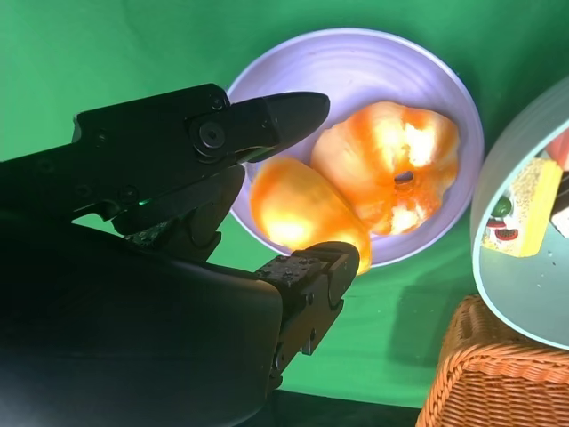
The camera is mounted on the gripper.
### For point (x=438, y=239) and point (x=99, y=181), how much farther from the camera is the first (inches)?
7.8

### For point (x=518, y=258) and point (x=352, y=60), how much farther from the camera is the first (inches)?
1.4

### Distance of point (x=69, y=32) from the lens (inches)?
9.5

